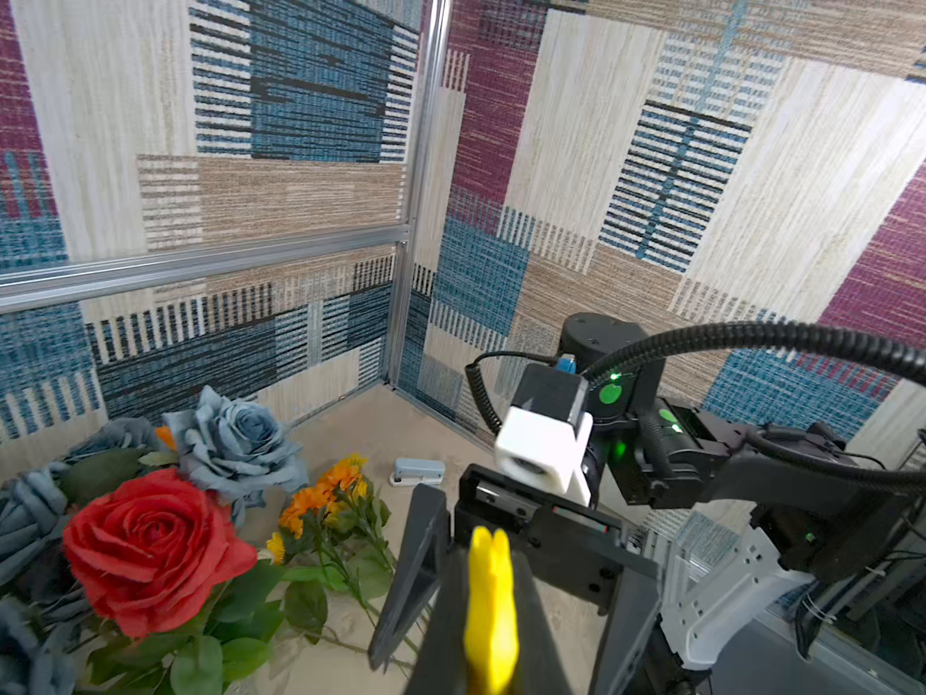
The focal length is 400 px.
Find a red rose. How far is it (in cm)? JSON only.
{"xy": [154, 548], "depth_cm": 21.6}
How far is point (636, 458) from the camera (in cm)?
29.7
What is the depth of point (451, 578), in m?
0.081
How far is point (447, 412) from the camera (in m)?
1.069
